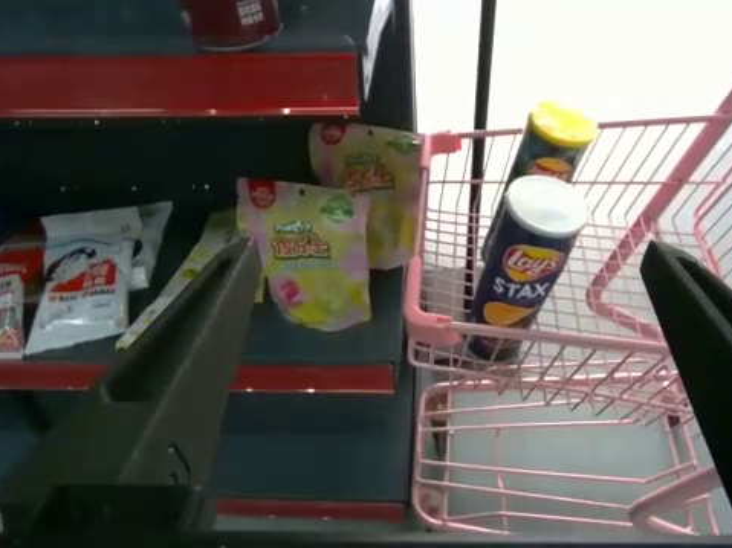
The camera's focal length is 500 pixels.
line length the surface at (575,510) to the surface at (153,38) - 107.4 cm
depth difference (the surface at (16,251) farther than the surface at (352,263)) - 18.3 cm
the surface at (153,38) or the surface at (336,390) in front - the surface at (153,38)
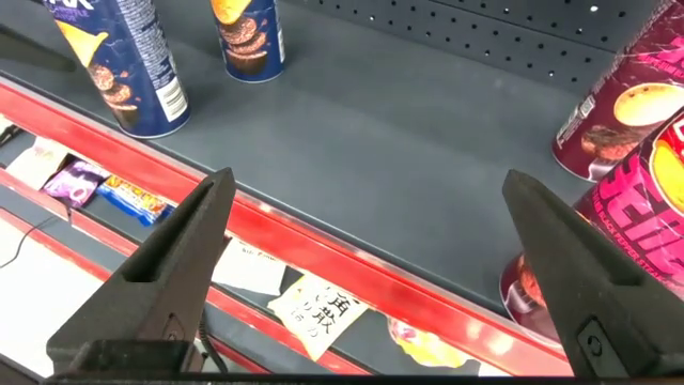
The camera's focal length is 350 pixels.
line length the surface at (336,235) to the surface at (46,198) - 81.0 cm
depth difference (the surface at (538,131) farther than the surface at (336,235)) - 8.3 cm
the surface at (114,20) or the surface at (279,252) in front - the surface at (114,20)
